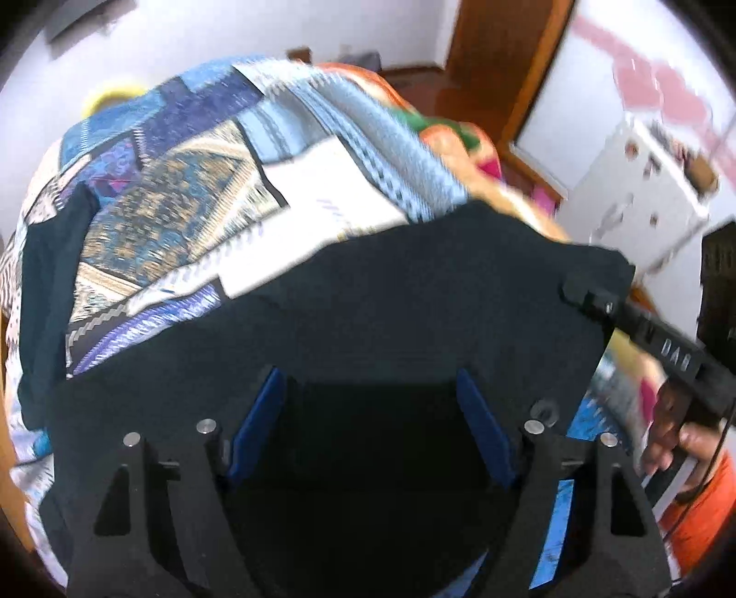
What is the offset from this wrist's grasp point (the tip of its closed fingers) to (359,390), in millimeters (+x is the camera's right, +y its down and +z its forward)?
(-5, 11, 1)

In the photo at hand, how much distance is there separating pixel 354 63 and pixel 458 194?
1366 mm

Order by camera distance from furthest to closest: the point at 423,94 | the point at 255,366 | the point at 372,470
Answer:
the point at 423,94 → the point at 255,366 → the point at 372,470

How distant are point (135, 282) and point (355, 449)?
22.1cm

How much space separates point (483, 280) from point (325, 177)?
179 millimetres

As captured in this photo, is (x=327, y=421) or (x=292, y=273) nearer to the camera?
(x=327, y=421)

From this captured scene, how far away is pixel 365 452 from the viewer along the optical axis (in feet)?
0.38

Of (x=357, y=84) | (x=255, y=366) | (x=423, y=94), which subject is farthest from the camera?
(x=423, y=94)

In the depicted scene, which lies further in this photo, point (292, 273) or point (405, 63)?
point (405, 63)

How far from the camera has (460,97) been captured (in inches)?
58.80

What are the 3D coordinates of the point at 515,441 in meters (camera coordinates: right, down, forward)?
(0.042, 0.041, 0.065)

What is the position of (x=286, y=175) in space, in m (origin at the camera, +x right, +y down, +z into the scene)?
(-0.081, -0.119, 0.253)

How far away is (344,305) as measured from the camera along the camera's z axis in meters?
0.16

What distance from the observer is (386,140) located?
0.926ft

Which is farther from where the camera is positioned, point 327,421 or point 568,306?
point 568,306

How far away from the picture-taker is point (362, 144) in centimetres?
27.7

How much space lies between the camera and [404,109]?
0.30 metres

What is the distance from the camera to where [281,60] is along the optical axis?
1.115ft

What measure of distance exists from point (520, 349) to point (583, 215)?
36.29 inches

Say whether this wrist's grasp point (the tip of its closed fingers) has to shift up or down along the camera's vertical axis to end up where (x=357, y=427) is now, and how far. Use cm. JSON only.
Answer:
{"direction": "down", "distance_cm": 2.6}

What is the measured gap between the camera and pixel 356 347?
143 mm

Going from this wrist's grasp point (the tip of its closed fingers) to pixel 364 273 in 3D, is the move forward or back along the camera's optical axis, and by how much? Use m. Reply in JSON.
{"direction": "forward", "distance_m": 0.039}

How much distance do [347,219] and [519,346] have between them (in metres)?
0.15

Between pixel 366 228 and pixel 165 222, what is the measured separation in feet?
0.61

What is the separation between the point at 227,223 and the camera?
0.713 feet

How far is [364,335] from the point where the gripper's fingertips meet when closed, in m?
0.02

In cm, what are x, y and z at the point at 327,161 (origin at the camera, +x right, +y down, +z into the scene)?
(-4.3, -13.9, 26.5)
